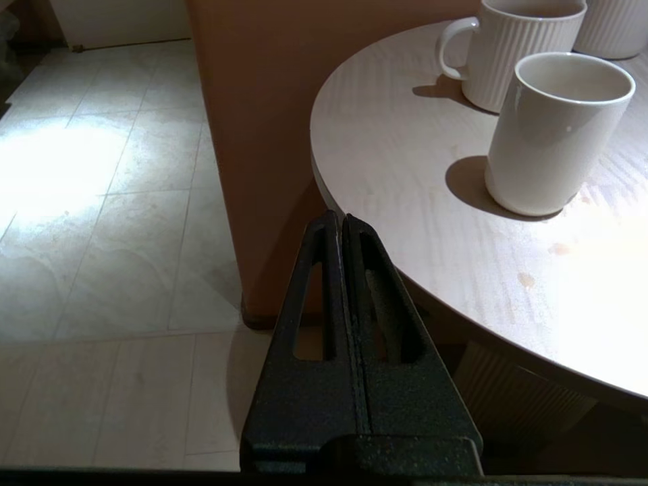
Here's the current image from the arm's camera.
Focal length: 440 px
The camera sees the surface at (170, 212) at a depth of 1463 mm.
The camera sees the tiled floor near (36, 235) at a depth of 1376 mm.
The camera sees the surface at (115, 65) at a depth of 2206 mm.
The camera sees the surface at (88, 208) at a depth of 1467 mm.
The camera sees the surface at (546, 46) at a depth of 438 mm.
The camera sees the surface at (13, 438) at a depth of 964 mm.
